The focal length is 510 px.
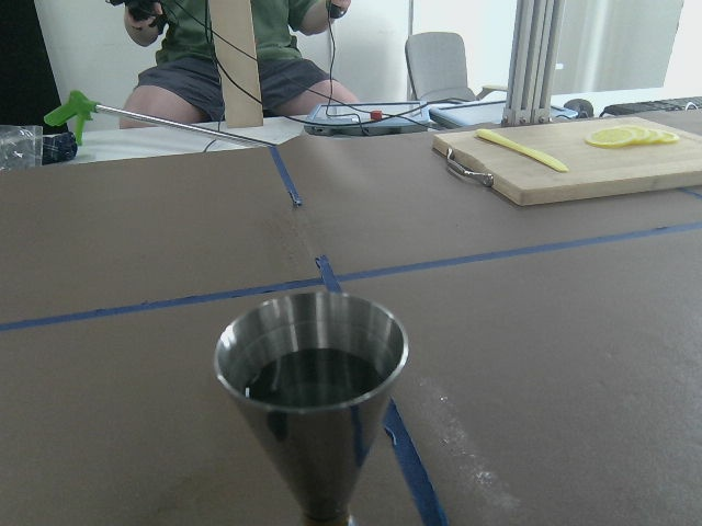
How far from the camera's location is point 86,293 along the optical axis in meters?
0.385

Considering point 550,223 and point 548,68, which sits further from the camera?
point 548,68

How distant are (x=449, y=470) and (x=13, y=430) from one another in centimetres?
22.3

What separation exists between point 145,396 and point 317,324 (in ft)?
0.601

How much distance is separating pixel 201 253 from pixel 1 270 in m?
0.163

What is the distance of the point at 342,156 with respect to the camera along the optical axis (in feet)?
2.240

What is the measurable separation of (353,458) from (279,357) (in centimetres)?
3.4

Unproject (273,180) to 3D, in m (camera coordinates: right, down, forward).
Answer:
(-0.092, -0.102, 0.605)

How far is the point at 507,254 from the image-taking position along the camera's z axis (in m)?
0.419

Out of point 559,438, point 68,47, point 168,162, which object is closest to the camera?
point 559,438

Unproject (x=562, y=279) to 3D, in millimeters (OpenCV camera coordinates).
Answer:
(157, 11, 381)

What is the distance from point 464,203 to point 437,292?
7.02 inches

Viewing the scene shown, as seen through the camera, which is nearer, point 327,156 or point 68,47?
point 327,156

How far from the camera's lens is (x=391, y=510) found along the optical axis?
217 mm

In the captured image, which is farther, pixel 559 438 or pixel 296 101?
pixel 296 101

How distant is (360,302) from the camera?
14.2 centimetres

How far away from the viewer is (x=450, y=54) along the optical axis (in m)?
2.319

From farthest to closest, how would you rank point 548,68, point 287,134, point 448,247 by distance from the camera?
1. point 287,134
2. point 548,68
3. point 448,247

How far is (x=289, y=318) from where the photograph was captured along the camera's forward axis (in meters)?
0.143

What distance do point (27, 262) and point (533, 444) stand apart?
41.7 centimetres

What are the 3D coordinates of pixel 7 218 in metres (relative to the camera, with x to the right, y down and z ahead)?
(-0.353, -0.049, 0.520)

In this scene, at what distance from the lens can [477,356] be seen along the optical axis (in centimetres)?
30.5

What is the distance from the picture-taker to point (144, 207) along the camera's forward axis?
537mm
